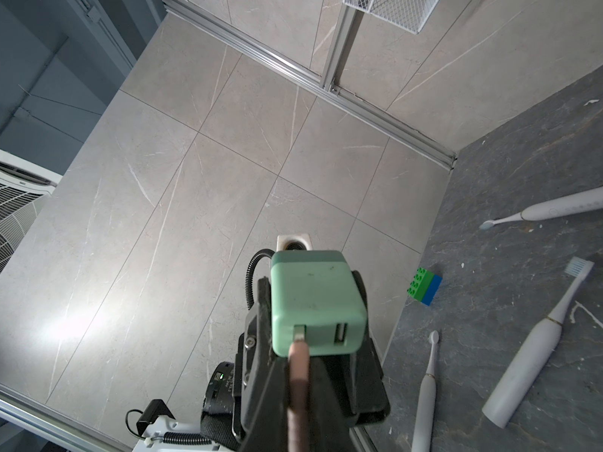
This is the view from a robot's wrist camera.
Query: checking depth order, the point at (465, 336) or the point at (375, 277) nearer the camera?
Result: point at (465, 336)
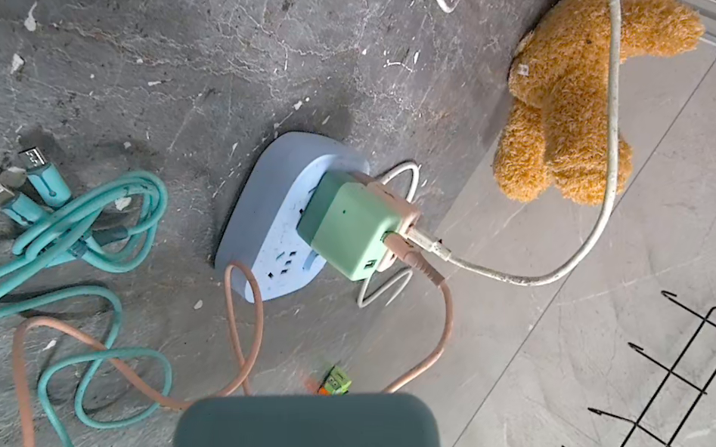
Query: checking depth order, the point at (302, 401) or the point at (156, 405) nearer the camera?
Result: point at (302, 401)
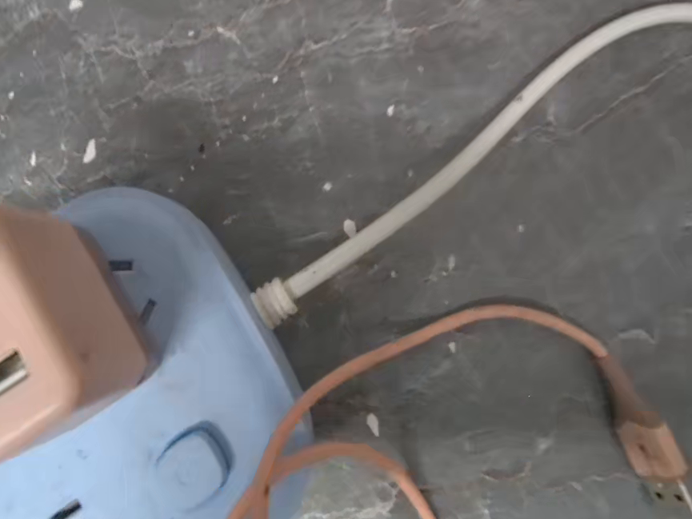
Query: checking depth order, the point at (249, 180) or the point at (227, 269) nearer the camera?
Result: point at (227, 269)
